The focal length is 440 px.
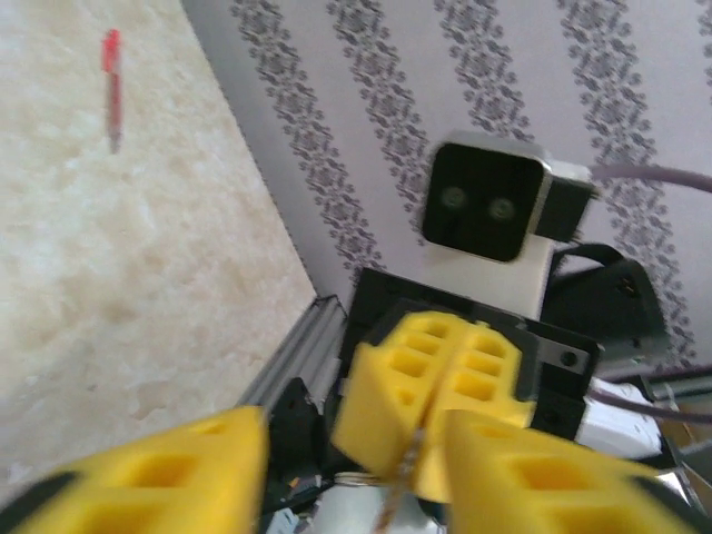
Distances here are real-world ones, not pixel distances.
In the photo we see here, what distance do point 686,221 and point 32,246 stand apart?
0.752 metres

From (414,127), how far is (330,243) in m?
0.227

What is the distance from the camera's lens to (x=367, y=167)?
66.9 centimetres

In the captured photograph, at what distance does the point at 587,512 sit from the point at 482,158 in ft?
0.416

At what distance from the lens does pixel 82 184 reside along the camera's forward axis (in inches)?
14.62

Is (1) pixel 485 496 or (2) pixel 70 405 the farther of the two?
(2) pixel 70 405

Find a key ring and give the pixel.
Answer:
[356, 481]

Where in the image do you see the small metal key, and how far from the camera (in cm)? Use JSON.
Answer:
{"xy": [407, 458], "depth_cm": 10.5}

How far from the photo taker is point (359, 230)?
71.2cm

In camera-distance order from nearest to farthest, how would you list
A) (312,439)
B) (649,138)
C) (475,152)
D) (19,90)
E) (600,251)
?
1. (475,152)
2. (600,251)
3. (19,90)
4. (312,439)
5. (649,138)

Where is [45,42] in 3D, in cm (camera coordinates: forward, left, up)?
(37.5, 26.3, 19.8)

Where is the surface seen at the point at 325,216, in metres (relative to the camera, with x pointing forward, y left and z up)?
(0.715, 0.038, 0.088)

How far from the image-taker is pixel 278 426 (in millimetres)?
493

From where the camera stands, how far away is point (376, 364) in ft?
0.411

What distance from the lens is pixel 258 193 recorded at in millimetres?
631

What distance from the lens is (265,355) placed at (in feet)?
1.766

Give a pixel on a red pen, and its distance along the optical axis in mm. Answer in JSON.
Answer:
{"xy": [111, 72], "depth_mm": 432}

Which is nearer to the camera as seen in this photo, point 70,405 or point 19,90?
point 70,405

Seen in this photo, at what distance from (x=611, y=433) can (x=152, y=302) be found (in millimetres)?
420

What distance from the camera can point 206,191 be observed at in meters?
0.522
